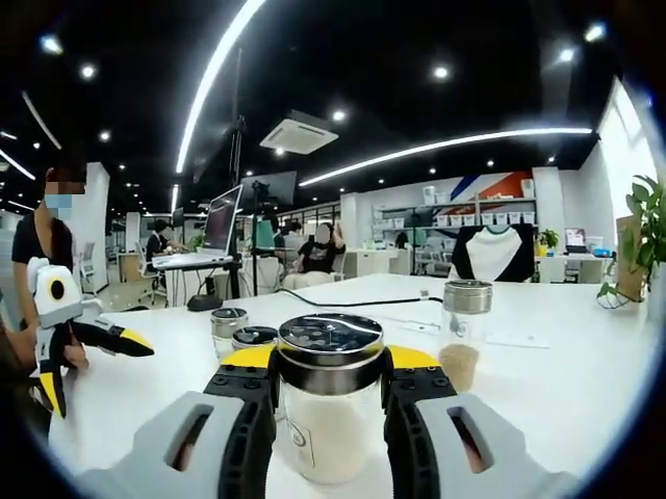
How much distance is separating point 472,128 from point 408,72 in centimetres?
178.3

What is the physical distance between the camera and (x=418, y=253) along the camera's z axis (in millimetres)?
4449

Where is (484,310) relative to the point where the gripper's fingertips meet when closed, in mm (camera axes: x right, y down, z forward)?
(134, 2, 38)

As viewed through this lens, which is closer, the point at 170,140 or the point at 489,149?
the point at 170,140

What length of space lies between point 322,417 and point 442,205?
5.221m

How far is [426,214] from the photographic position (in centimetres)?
346.8

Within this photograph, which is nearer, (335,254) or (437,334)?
(437,334)

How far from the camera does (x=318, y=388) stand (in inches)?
3.23

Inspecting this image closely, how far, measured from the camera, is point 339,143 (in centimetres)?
380.1

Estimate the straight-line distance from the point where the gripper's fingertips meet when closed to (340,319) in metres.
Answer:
0.019

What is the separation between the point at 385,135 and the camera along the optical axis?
3.440 metres

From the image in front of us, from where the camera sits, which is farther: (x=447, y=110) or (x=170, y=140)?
(x=170, y=140)

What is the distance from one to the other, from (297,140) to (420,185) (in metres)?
3.353

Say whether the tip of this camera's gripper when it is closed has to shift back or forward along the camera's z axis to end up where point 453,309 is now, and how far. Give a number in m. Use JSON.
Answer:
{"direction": "forward", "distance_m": 0.054}

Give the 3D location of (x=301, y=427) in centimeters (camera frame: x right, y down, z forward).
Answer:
(-1.5, 9.1, 8.4)

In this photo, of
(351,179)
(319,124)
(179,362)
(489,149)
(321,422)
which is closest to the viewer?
(321,422)

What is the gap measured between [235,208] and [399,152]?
11.972ft

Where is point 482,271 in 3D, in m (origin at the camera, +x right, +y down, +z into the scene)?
(0.693, 0.101, 0.833)

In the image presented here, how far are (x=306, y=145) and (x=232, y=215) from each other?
3048 millimetres

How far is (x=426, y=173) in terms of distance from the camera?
191.27 inches

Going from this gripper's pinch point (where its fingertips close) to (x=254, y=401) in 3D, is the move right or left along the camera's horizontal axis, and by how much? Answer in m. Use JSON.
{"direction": "left", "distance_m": 0.037}

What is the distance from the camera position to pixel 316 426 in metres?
0.082

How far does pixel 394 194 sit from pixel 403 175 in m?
0.575

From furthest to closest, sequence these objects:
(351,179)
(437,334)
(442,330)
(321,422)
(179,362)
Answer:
(351,179), (437,334), (179,362), (442,330), (321,422)

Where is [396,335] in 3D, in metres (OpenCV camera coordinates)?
(0.116, 0.150, 0.354)

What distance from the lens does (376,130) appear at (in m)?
3.280

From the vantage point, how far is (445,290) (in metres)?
0.195
